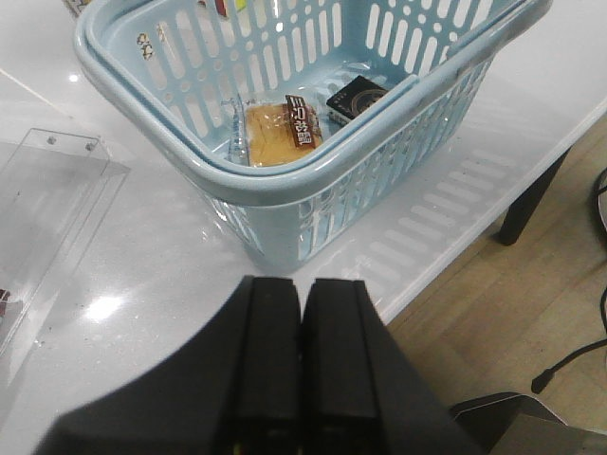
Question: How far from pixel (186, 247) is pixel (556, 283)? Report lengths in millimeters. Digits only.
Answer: 1109

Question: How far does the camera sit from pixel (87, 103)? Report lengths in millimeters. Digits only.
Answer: 546

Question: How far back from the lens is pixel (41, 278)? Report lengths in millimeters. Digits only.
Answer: 427

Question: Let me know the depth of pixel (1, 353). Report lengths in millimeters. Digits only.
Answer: 391

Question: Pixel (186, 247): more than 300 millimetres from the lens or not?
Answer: yes

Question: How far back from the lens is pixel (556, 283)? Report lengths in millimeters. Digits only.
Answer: 1222

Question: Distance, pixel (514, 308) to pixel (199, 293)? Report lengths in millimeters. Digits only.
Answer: 1018

